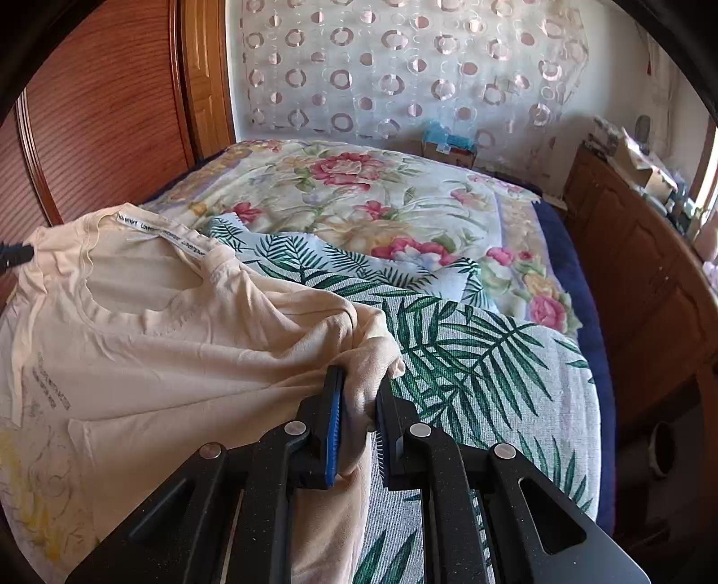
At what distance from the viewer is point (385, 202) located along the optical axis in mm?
724

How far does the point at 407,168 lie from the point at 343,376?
961 mm

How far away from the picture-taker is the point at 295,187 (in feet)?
2.531

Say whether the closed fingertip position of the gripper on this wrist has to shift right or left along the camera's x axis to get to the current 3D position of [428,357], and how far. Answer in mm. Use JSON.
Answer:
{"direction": "right", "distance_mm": 34}

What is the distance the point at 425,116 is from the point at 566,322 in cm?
143.5

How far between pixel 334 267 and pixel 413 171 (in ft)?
1.930

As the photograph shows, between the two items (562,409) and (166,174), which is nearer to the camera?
(562,409)

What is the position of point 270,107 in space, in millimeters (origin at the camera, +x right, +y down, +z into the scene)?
(-598, -1361, 1477)

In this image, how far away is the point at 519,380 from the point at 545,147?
1779 millimetres

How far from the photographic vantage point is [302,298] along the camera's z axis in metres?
0.131

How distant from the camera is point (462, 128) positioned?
130.3cm

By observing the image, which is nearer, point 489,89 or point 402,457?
point 402,457

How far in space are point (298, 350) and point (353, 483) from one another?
0.194 feet

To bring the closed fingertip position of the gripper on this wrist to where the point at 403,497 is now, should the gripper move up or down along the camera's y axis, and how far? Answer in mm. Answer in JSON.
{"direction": "down", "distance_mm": 36}

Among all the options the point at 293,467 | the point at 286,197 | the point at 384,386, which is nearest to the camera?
the point at 293,467

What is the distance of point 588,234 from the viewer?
42.00 inches

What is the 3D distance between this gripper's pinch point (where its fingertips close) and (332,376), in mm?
33

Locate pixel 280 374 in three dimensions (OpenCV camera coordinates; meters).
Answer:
(-0.033, 0.030, 0.114)

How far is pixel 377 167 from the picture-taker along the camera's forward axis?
0.883 metres

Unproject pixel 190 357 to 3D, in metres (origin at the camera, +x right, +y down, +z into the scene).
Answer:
(-0.080, 0.025, 0.114)

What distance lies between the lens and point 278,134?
1.631 metres

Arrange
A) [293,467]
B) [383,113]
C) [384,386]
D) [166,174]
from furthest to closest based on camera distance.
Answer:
[383,113], [166,174], [384,386], [293,467]

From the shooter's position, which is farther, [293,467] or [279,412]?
[279,412]

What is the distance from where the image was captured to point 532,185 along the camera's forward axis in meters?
1.369

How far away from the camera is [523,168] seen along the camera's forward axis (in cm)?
133.0

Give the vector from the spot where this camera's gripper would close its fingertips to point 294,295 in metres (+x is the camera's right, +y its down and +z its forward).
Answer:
(-0.032, -0.042, 0.004)

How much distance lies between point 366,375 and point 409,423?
0.084 feet
